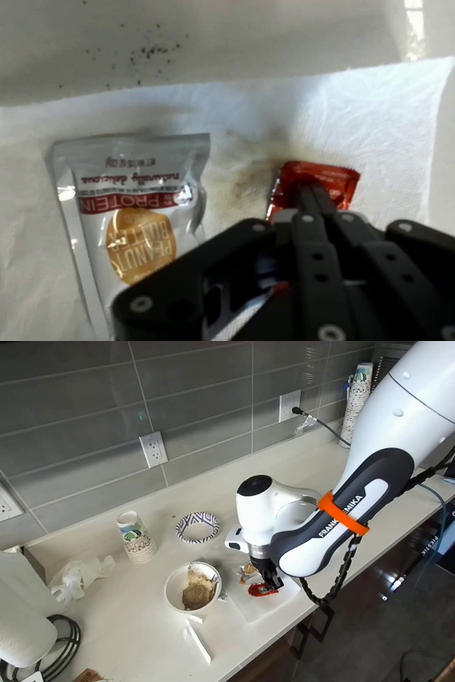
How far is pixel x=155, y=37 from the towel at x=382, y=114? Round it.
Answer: 10cm.
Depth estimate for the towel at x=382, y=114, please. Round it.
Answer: 15cm.
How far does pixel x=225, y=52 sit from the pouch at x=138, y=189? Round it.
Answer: 7cm.
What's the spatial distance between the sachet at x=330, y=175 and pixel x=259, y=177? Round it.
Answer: 3cm.
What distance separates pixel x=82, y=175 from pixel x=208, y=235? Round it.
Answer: 6cm.
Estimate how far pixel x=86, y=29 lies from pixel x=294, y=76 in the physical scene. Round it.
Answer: 9cm.
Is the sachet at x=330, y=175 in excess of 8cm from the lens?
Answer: Yes.
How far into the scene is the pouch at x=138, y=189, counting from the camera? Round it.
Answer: 15cm.
